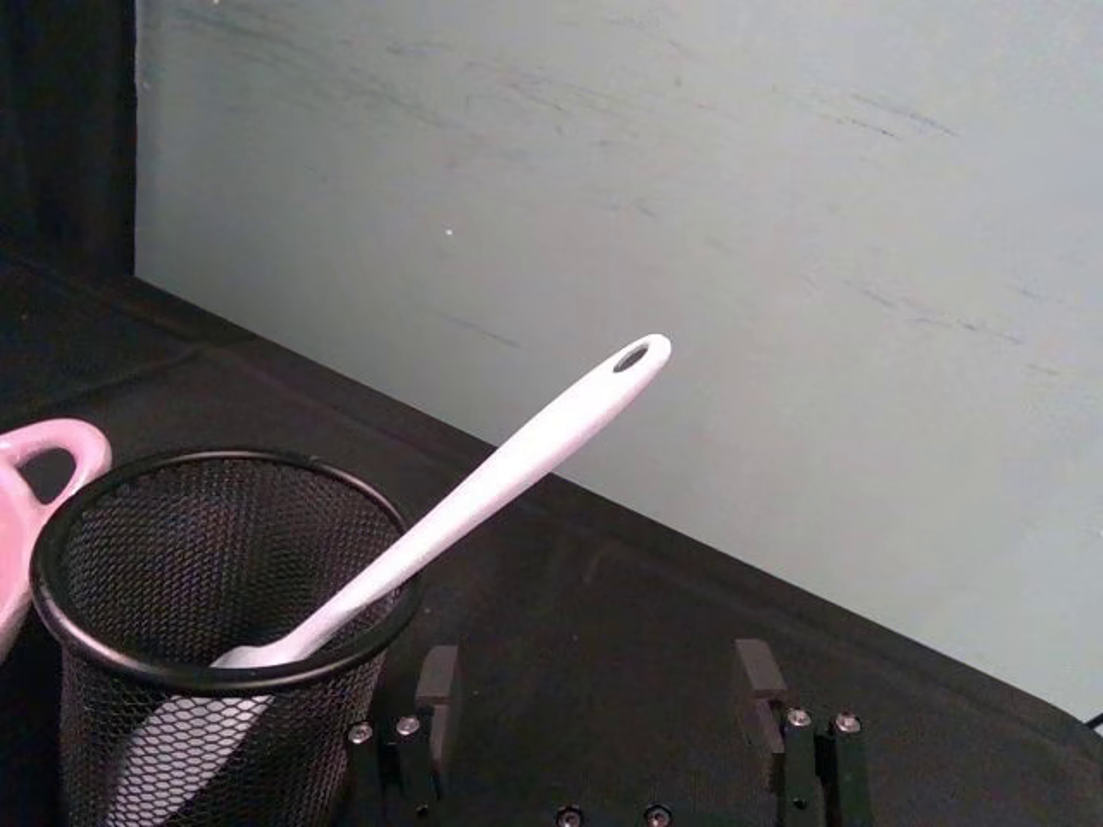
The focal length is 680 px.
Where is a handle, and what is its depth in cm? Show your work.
Pixel: (588, 405)
Edges: (286, 651), (668, 341)
Apparent span = √((668 − 286)² + (651 − 341)²) = 492 px
Physical span ≈ 13.2 cm
Distance = focal length × physical span ÷ apparent span = 680 × 13.2 ÷ 492 = 18.2 cm
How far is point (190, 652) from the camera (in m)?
0.219
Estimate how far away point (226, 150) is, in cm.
78.8
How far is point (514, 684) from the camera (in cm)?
30.1
